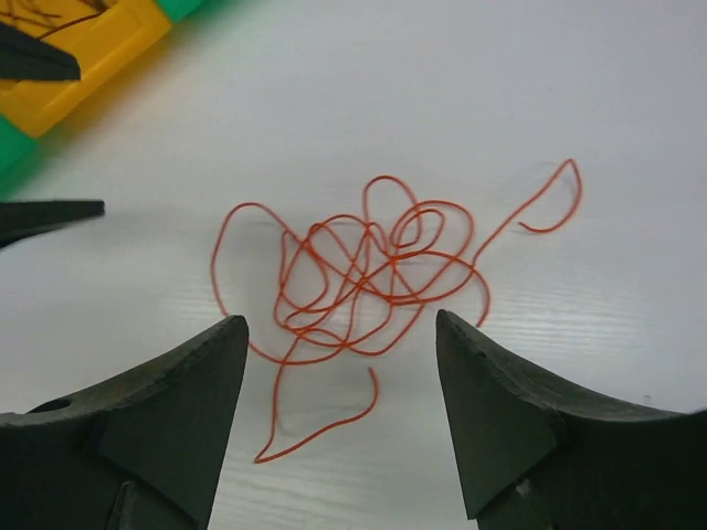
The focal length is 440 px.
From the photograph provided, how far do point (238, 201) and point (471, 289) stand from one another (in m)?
0.155

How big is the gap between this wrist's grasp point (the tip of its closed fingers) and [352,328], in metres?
0.103

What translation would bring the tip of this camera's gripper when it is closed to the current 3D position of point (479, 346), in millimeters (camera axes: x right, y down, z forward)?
(36, 0, -40)

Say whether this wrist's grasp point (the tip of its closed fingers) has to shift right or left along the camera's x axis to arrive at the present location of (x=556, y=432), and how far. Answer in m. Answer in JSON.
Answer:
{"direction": "right", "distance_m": 0.033}

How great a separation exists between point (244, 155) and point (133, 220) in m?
0.087

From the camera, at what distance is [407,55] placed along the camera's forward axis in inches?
11.20

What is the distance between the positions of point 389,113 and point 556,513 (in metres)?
0.252

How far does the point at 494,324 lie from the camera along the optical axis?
0.786 feet

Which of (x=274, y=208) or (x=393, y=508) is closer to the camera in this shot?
(x=393, y=508)

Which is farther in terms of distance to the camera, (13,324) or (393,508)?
(13,324)

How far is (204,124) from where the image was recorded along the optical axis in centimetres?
29.7

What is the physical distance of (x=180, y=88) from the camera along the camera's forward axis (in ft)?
1.007

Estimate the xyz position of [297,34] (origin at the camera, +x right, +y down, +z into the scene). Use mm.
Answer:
(-40, -163, 302)

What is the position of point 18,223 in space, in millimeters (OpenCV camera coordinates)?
(-100, -13, 127)

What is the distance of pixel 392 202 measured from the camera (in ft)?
0.867

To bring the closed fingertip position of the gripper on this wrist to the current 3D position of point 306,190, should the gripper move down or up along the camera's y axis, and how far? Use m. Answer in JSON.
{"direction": "up", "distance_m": 0.068}

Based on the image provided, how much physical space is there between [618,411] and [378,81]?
0.262m

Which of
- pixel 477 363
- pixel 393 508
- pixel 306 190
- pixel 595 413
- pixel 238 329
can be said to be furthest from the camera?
pixel 306 190

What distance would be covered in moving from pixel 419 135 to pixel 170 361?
0.710 feet

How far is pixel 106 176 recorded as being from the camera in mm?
301

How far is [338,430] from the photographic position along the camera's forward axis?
240 millimetres

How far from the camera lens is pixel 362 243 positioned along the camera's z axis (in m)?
0.261

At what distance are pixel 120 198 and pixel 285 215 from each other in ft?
0.391

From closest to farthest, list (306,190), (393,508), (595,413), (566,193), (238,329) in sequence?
(595,413) < (238,329) < (393,508) < (566,193) < (306,190)

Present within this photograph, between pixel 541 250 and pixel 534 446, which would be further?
pixel 541 250

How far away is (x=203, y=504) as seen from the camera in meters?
0.106

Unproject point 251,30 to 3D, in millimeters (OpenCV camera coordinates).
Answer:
(-75, -170, 309)
